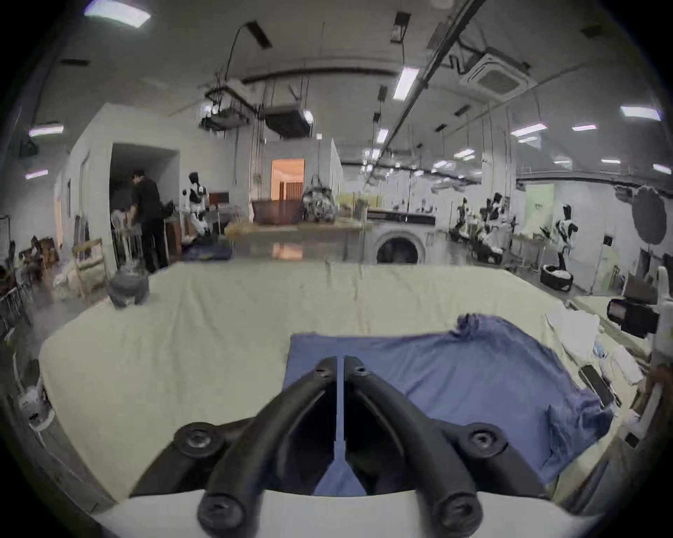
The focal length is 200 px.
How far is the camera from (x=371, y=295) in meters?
0.670

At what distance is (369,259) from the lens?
1.607 metres

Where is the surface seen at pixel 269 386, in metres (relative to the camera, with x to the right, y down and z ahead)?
(-0.119, 0.206, 0.299)

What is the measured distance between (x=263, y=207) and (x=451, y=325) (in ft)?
3.585

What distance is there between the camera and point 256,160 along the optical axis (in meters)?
5.498

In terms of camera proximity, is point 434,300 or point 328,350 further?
point 434,300

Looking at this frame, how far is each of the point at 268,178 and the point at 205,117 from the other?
2.964 meters

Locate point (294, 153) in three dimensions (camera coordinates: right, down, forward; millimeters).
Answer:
(-1371, -3808, 5759)

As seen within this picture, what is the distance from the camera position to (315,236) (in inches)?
47.46

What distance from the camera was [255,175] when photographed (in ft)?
18.491

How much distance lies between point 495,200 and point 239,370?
5.031 metres

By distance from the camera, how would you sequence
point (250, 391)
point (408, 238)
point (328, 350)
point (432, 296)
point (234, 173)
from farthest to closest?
1. point (234, 173)
2. point (408, 238)
3. point (432, 296)
4. point (328, 350)
5. point (250, 391)

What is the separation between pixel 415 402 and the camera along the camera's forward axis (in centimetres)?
27.9

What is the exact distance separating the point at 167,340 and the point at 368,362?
465 millimetres

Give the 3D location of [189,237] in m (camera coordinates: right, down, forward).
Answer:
(-2.729, -0.599, 3.035)

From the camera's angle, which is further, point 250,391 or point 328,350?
point 328,350

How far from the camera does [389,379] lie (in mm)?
331

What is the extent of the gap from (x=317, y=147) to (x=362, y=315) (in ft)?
21.595

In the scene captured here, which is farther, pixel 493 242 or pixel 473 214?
pixel 473 214

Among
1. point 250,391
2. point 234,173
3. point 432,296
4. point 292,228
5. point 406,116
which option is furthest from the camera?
point 234,173

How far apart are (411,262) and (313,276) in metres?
1.081

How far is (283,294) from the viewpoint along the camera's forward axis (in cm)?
64.4

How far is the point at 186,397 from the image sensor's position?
0.232 meters
